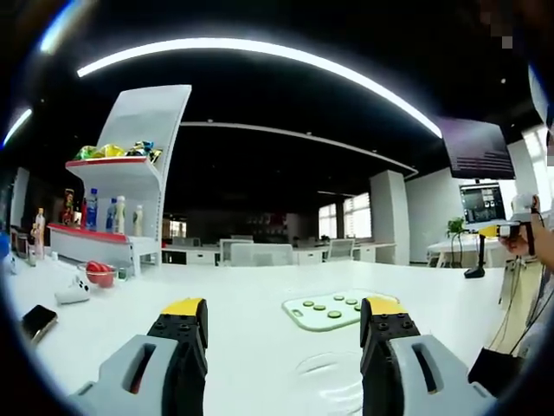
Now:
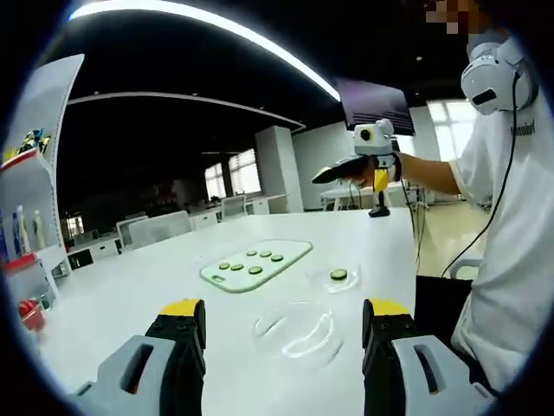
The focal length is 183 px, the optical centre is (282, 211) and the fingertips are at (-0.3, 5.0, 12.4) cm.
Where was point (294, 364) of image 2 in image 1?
[322, 408]
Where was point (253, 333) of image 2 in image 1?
[297, 368]
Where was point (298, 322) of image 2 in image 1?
[346, 372]
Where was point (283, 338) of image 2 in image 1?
[323, 382]
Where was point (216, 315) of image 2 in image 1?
[278, 343]
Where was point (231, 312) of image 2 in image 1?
[292, 345]
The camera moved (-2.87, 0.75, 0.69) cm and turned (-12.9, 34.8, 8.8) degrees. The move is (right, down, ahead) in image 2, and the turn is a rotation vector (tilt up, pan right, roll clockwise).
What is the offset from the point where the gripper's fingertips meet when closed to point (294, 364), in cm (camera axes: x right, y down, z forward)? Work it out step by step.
Match in image 1: (322, 408)
Lens distortion: too large to triangulate
Depth by eye ≈ 14.2 cm
Right of the camera ≈ 1.3 cm
Down from the camera ≈ 16.1 cm
Offset = (right, down, depth) - fingertips = (1.3, 16.1, 14.2) - (-0.3, 5.0, 12.4) = (1.6, 11.1, 1.8) cm
Between the fingers? no
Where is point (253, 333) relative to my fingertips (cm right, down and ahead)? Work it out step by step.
Match in image 1: (297, 368)
Lens distortion: too large to triangulate
Depth by eye ≈ 20.1 cm
Right of the camera ≈ -3.9 cm
Down from the camera ≈ 16.1 cm
Offset = (right, down, depth) - fingertips = (-3.9, 16.1, 20.1) - (-0.3, 5.0, 12.4) = (-3.6, 11.1, 7.7) cm
Between the fingers? no
